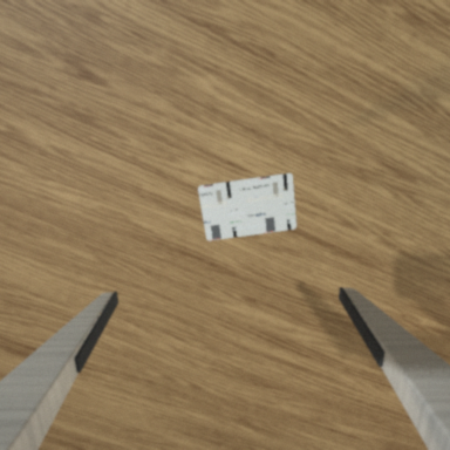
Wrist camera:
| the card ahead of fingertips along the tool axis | 19.5 centimetres |
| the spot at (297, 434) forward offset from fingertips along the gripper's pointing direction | 19.9 centimetres |
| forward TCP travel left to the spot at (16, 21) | 19.3 centimetres |
